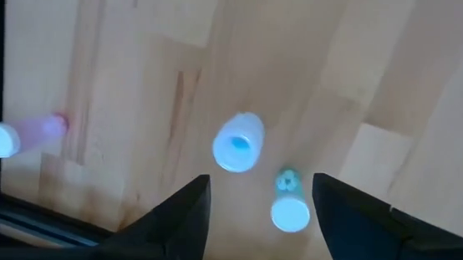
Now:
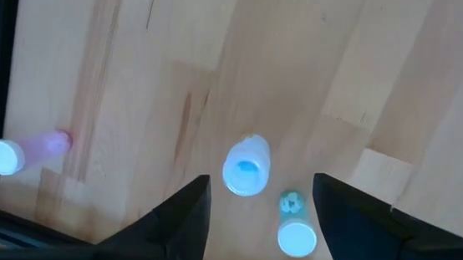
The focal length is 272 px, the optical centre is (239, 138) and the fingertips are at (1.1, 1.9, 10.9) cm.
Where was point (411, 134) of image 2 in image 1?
[410, 107]
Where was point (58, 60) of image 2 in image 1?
[49, 44]
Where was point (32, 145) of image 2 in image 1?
[28, 129]
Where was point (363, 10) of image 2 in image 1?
out of view
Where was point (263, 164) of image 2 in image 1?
[256, 141]
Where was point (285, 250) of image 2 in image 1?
[279, 226]
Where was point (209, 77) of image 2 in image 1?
[199, 55]
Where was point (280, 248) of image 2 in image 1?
[274, 224]
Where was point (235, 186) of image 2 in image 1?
[226, 162]
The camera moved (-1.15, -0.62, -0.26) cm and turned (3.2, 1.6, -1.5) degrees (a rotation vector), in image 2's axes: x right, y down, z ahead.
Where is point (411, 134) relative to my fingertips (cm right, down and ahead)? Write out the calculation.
Match in image 1: (410, 107)
Lens distortion: small
Without the rotation = (410, 107) rotated by (-3.2, -1.6, 1.5) degrees = (399, 127)
Disparity in x = 399 − 411 = -12 px
Pixels from centre = 399 − 239 = 160 px
Depth = (focal length × move right − pixels from centre × move ahead) ÷ disparity = (272 × (-1.15) − 160 × (-0.26)) ÷ (-12) = (-312.8 − (-41.6)) ÷ (-12) = -271.2 ÷ (-12) = 22.6 cm
Right of the camera ≈ 14.5 cm
Down from the camera ≈ -0.3 cm
From the fingertips = (right, down, depth) − fingertips = (14.5, -0.3, 22.6) − (1.1, 1.9, 10.9) = (13.4, -2.2, 11.7) cm
Between the fingers? no
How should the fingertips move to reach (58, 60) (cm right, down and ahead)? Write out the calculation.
Match in image 1: (49, 44)
Lens distortion: small
Without the rotation = (49, 44) rotated by (-3.2, -1.6, 1.5) degrees = (43, 54)
Disparity in x = 43 − 58 = -15 px
Pixels from centre = 43 − 239 = -196 px
Depth = (focal length × move right − pixels from centre × move ahead) ÷ disparity = (272 × (-1.15) − (-196) × (-0.26)) ÷ (-15) = (-312.8 − 50.96) ÷ (-15) = -363.76 ÷ (-15) = 24.3 cm
Right of the camera ≈ -16.4 cm
Down from the camera ≈ -7.0 cm
From the fingertips = (right, down, depth) − fingertips = (-16.4, -7.0, 24.3) − (1.1, 1.9, 10.9) = (-17.5, -8.9, 13.4) cm
Between the fingers? no
